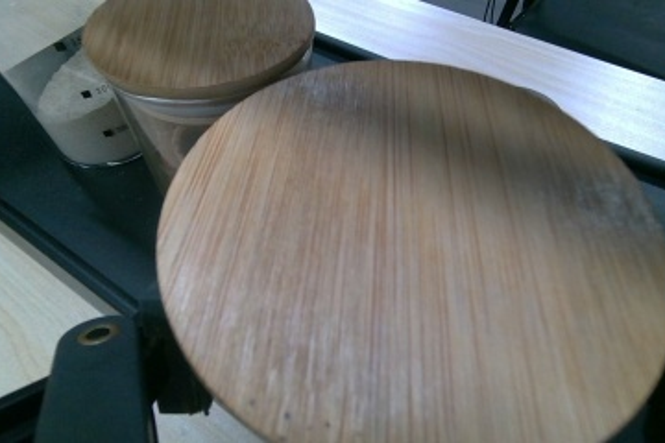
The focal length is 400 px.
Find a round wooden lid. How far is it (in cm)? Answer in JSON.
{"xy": [176, 48], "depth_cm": 11.1}
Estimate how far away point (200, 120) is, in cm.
11.5
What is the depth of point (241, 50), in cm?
11.1
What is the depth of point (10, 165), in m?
0.197
